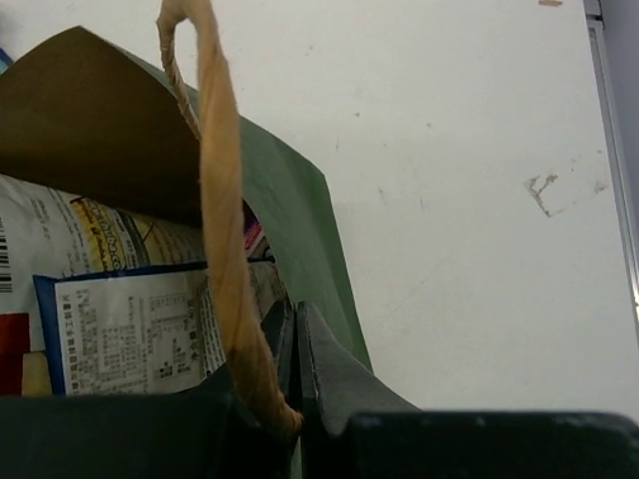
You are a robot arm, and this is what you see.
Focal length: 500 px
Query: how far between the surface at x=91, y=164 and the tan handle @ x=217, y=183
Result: 19.1 cm
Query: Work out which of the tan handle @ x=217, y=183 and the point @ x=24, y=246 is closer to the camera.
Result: the tan handle
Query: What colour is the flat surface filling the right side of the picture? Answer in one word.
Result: White
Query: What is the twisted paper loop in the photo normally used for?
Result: Carrying the bag
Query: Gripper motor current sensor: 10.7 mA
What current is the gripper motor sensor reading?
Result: The gripper motor current sensor reads 10.7 mA.
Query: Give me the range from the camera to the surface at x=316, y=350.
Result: 10.1 cm
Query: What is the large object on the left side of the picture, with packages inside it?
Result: A paper bag
